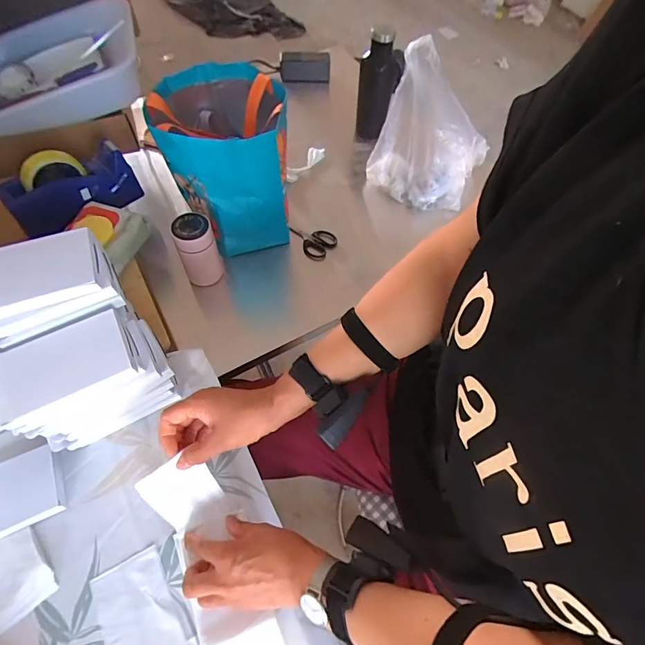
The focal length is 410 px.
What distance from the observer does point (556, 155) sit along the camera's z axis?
22.2cm

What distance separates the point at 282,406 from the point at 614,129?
13.62 inches

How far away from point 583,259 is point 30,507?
0.623 meters

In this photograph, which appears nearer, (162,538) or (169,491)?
(169,491)

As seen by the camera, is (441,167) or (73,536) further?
(441,167)

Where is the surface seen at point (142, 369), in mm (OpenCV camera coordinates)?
(-212, 56, 480)

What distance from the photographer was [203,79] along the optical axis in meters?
0.698

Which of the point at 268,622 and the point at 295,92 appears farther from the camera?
the point at 295,92

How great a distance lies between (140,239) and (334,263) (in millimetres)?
357

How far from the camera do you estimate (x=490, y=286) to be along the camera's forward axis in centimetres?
26.8

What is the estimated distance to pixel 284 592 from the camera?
16.12 inches

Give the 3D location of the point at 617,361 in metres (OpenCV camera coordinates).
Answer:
(0.136, 0.018, 0.188)

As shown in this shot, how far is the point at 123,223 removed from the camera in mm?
678

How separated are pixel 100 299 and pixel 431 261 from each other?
0.384 metres

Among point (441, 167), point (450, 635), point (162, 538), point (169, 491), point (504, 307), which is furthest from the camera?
point (441, 167)

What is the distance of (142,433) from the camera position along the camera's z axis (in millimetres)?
559

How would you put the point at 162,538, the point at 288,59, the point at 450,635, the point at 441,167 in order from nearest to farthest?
the point at 450,635, the point at 162,538, the point at 441,167, the point at 288,59

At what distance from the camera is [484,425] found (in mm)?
271

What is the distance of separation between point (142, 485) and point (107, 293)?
22.4 centimetres

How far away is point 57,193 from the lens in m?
0.682

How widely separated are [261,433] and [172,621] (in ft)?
0.798

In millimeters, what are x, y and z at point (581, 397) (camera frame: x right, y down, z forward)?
(129, 37, 203)

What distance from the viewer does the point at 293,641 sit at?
452mm
